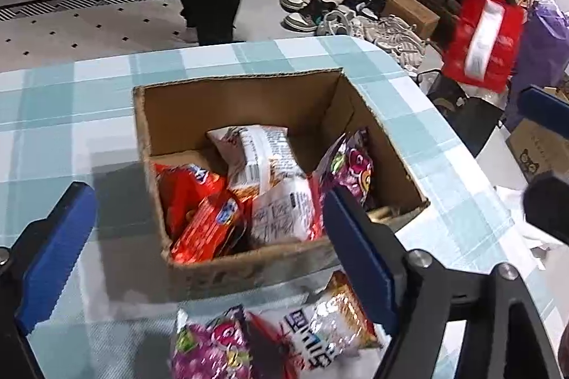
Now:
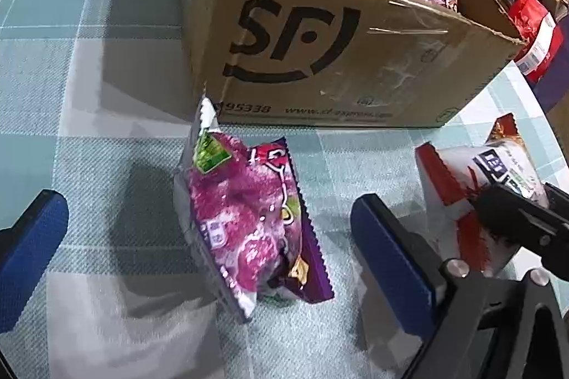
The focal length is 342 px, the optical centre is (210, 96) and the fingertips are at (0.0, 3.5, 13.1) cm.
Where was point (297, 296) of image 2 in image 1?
out of view
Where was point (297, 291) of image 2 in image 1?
out of view
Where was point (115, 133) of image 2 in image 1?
[124, 316]
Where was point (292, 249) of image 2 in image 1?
out of view
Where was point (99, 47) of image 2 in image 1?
[96, 251]
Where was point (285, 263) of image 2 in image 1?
out of view
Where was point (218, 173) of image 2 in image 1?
[190, 354]
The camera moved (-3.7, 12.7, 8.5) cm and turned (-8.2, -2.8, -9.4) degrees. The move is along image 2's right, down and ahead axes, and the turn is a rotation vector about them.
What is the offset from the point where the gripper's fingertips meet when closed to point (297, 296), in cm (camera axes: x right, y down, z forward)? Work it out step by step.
In image 1: out of view, so can't triangulate
Estimated depth ≈ 14.2 cm
Right of the camera ≈ 4.3 cm
Down from the camera ≈ 9.8 cm
From the fingertips = (right, down, depth) - fingertips = (4.3, 9.8, 14.2) - (0.0, 3.5, 13.1) = (4.3, 6.3, 1.1) cm
Would closing now pinch that exact spot? no
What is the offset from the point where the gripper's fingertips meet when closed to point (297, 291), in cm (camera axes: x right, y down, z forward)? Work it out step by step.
In image 1: out of view, so can't triangulate
Estimated depth ≈ 14.0 cm
Right of the camera ≈ 4.2 cm
Down from the camera ≈ 9.4 cm
From the fingertips = (right, down, depth) - fingertips = (4.2, 9.4, 14.0) - (0.0, 3.5, 13.1) = (4.2, 5.9, 0.9) cm
Would closing now pinch that exact spot? no
